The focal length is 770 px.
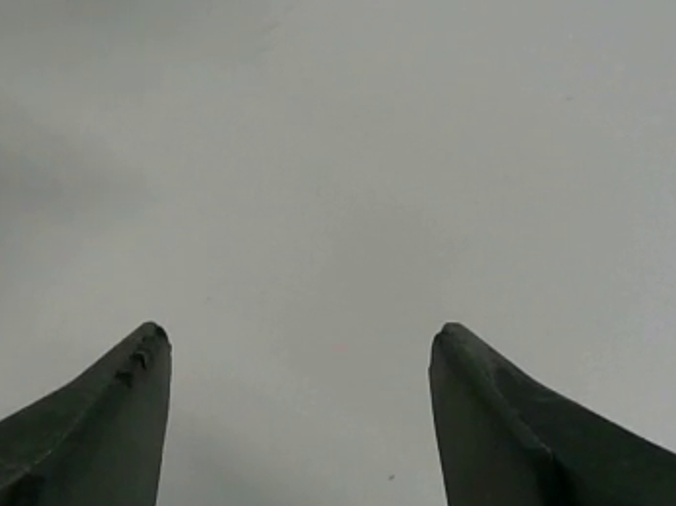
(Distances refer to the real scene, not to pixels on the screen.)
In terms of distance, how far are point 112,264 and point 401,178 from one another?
0.159 meters

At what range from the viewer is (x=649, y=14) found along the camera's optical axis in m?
0.431

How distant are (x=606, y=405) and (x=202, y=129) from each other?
255 millimetres

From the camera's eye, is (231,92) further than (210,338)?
Yes

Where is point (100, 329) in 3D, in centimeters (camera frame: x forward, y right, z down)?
(38.9, -12.1, 3.9)

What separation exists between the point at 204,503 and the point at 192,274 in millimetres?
114

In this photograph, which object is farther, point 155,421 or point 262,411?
point 262,411

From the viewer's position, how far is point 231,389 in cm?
36.7

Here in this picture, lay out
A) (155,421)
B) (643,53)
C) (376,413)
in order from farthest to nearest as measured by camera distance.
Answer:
1. (643,53)
2. (376,413)
3. (155,421)

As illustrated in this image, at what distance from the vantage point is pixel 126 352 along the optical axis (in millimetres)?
124

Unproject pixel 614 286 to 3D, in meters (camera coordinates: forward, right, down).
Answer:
(0.366, 0.130, 0.015)

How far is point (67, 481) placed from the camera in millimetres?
85

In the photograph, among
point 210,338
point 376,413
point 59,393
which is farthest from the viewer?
point 210,338

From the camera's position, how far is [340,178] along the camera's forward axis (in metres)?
0.409

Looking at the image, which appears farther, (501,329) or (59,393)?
(501,329)

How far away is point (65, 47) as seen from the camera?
474 mm

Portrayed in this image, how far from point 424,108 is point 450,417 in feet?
1.019

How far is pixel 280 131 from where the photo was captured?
1.400 ft

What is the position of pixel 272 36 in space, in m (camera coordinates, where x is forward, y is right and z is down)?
(0.457, -0.040, -0.131)

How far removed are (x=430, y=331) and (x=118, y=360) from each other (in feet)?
0.854

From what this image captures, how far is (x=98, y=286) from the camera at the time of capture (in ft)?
1.309

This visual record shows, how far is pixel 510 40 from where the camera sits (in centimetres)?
43.4

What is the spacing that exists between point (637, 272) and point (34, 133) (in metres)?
0.341
